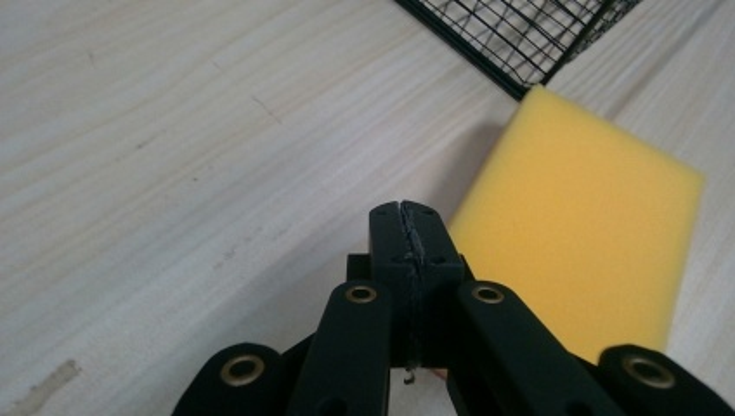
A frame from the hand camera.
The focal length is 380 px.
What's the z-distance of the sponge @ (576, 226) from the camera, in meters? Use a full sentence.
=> The sponge @ (576, 226) has a depth from the camera of 0.124 meters.
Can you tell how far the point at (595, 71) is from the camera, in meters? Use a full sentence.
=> The distance from the camera to the point at (595, 71) is 0.194 meters.
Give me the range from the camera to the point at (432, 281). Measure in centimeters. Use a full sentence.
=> The distance between the lens and the point at (432, 281) is 7.8 centimeters.
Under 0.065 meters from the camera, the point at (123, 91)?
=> No
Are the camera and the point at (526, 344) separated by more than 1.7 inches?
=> Yes
